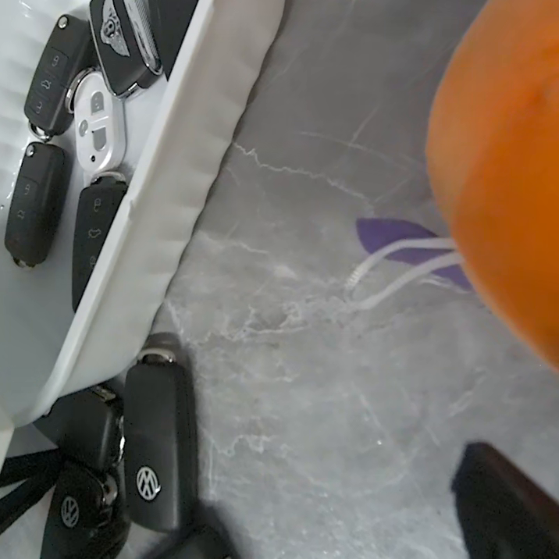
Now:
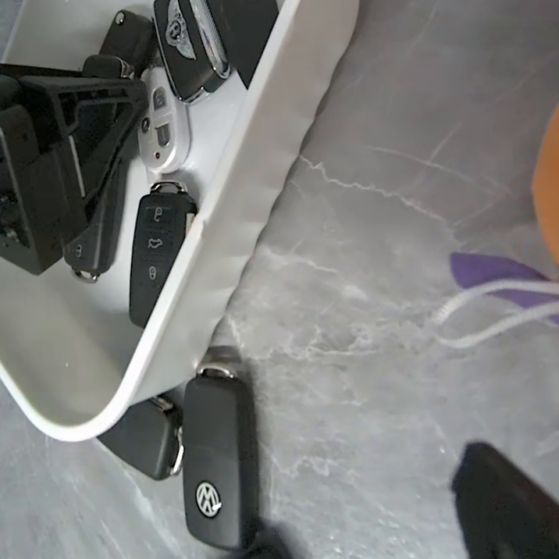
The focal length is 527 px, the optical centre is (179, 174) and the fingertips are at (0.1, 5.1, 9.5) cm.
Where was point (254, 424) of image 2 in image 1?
[193, 407]
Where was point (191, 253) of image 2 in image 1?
[120, 233]
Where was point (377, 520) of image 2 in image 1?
[307, 491]
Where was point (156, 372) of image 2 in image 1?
[91, 354]
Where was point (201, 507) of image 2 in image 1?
[141, 492]
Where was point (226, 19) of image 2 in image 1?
[160, 12]
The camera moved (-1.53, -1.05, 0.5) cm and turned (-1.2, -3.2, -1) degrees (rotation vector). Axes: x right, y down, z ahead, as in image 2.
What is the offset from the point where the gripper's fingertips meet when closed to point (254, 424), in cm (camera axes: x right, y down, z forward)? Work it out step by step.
Match in image 1: (193, 407)
Lens distortion: small
Corrected for the turn = (193, 407) rotated by (1.2, 3.2, 1) degrees = (218, 395)
Disparity in x = 218 − 254 = -36 px
Pixels from centre = 218 − 179 = 39 px
Depth = (focal length × move right − pixels from centre × move ahead) ÷ disparity = (527 × (-1.53) − 39 × 0.5) ÷ (-36) = (-806.31 − 19.5) ÷ (-36) = -825.81 ÷ (-36) = 22.9 cm
Right of the camera ≈ 3.2 cm
Down from the camera ≈ 10.1 cm
Offset = (right, down, depth) − fingertips = (3.2, 10.1, 22.9) − (0.1, 5.1, 9.5) = (3.1, 5.0, 13.4) cm
Would closing now pinch that exact spot? no
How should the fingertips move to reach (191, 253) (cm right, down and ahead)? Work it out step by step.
Match in image 1: (120, 233)
Lens distortion: small
Corrected for the turn = (120, 233) rotated by (1.2, 3.2, 1) degrees = (149, 221)
Disparity in x = 149 − 191 = -42 px
Pixels from centre = 149 − 179 = -30 px
Depth = (focal length × move right − pixels from centre × move ahead) ÷ disparity = (527 × (-1.53) − (-30) × 0.5) ÷ (-42) = (-806.31 − (-15)) ÷ (-42) = -791.31 ÷ (-42) = 18.8 cm
Right of the camera ≈ 0.4 cm
Down from the camera ≈ 2.6 cm
Offset = (right, down, depth) − fingertips = (0.4, 2.6, 18.8) − (0.1, 5.1, 9.5) = (0.3, -2.5, 9.3) cm
Would closing now pinch that exact spot? no
